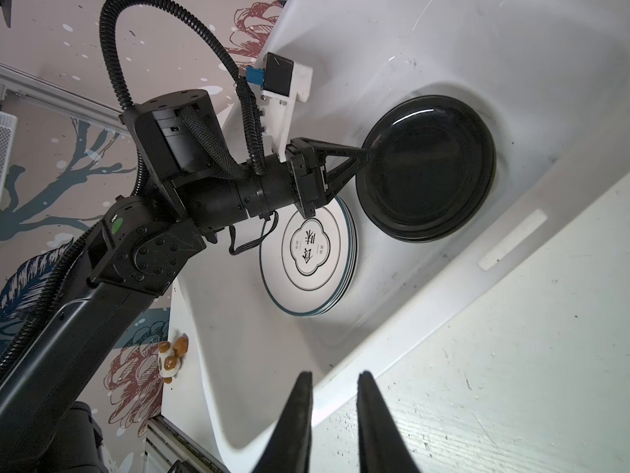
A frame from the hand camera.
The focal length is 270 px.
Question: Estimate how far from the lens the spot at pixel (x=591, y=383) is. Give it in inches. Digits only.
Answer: 7.8

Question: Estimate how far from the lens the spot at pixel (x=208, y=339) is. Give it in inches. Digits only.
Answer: 13.1

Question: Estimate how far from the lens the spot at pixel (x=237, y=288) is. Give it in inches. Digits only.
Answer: 16.3

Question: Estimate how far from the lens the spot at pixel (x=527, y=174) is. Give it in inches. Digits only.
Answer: 9.4

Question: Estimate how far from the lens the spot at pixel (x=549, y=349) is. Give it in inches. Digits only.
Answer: 8.6

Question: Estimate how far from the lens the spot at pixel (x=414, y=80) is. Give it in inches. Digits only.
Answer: 12.9

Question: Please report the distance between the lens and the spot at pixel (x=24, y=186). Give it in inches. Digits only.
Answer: 24.3

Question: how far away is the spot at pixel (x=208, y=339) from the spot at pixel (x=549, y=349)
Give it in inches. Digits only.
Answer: 13.9

